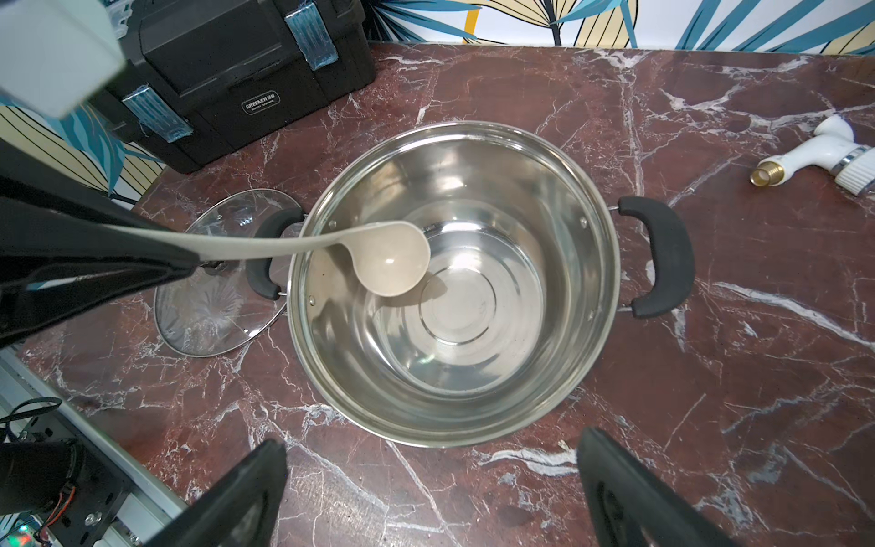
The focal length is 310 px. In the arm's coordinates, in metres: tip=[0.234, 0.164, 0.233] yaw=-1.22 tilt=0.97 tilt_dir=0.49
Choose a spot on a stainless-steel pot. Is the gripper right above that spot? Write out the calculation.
Stainless-steel pot: at (448, 363)
Going straight down, the gripper lands at: (466, 446)
Offset right in the picture ≈ -0.027 m
Offset up in the picture ≈ 0.072 m
Picture right, in the arm's axes = (cos(yaw), sin(yaw)) = (cos(-1.22), sin(-1.22)) = (0.344, -0.939)
Picture up, in the arm's axes = (-sin(yaw), cos(yaw)) = (0.939, 0.344)
Move = offset right · picture right + offset up · picture up = -0.027 · (0.344, -0.939) + 0.072 · (0.939, 0.344) = (0.058, 0.050) m
New position = tip + move = (0.234, 0.164) + (0.058, 0.050) = (0.292, 0.214) m
Length of the move = √(0.058² + 0.050²) = 0.077 m
Lined up (within 0.02 m)? 0.077 ≥ 0.02, so no
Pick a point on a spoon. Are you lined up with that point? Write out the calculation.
Spoon: at (387, 247)
Going straight down, the gripper lands at: (466, 446)
Offset right in the picture ≈ -0.080 m
Offset up in the picture ≈ 0.174 m
Picture right, in the arm's axes = (cos(yaw), sin(yaw)) = (cos(-1.22), sin(-1.22)) = (0.344, -0.939)
Picture up, in the arm's axes = (-sin(yaw), cos(yaw)) = (0.939, 0.344)
Move = offset right · picture right + offset up · picture up = -0.080 · (0.344, -0.939) + 0.174 · (0.939, 0.344) = (0.136, 0.135) m
New position = tip + move = (0.234, 0.164) + (0.136, 0.135) = (0.370, 0.299) m
Length of the move = √(0.136² + 0.135²) = 0.192 m
Lined up (within 0.02 m)? 0.192 ≥ 0.02, so no
